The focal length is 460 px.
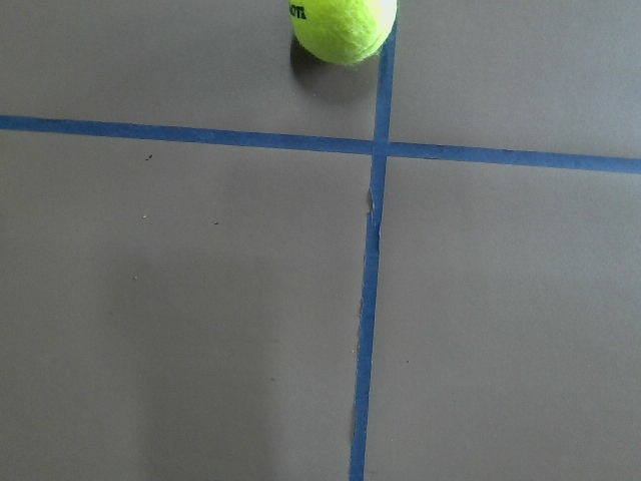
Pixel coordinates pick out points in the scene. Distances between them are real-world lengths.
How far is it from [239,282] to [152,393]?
0.099 metres

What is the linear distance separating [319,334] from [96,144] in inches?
8.00

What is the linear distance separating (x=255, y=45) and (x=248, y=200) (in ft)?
0.352

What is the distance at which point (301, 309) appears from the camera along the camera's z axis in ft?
1.059

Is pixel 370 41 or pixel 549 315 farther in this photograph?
pixel 549 315

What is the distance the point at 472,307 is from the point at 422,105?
0.473 feet

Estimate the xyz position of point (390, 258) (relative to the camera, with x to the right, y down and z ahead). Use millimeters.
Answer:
(48, 13, 322)

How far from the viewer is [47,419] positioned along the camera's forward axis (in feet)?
1.061

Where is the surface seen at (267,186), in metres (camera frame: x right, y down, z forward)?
(-0.037, -0.036, 0.321)

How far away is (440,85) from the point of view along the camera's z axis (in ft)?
1.050

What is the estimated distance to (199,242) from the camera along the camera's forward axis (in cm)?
32.2

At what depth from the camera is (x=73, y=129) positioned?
32.1cm

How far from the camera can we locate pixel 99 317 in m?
0.322

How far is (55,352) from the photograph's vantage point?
32.3 cm

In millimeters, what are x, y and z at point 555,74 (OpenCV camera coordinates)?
(162, -114, 320)

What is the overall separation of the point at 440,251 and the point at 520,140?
0.094 meters

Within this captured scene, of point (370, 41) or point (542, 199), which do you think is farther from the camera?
point (542, 199)

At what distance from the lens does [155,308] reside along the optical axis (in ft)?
1.058

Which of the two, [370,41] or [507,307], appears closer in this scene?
[370,41]

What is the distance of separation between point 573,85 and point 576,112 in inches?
0.74

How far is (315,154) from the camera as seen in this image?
1.054 ft
